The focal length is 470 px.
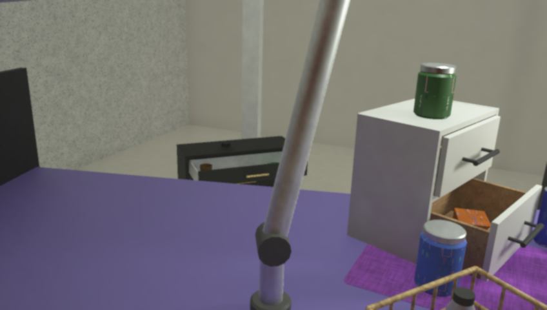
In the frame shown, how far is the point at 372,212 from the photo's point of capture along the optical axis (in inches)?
40.22

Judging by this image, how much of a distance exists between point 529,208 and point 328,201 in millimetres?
479

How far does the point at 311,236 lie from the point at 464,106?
1.556 feet

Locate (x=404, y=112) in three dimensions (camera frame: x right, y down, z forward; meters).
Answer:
(0.286, -0.094, 1.026)

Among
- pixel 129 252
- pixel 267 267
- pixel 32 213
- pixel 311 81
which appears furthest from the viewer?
pixel 32 213

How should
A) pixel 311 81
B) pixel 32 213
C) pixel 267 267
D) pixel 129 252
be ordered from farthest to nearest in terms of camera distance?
pixel 32 213, pixel 129 252, pixel 267 267, pixel 311 81

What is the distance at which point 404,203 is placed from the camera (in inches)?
37.87

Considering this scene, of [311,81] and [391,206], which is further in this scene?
[391,206]

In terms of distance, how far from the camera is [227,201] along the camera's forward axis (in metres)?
1.248

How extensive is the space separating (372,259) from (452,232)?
197 millimetres

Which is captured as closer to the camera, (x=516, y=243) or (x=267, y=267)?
(x=267, y=267)

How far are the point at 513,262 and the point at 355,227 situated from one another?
33.6cm

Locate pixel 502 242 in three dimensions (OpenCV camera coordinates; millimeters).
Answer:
(445, 170, 910)

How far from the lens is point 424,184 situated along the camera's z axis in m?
0.921

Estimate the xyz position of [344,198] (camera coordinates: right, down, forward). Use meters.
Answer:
(0.194, 0.120, 1.289)

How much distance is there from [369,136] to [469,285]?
0.349 meters

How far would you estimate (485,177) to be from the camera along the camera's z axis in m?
1.140

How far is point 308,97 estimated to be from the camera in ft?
2.190

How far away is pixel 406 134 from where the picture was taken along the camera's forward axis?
0.926 metres

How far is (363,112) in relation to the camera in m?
1.008

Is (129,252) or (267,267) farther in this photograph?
(129,252)

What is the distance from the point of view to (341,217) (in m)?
1.176

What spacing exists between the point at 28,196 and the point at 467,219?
1.107m
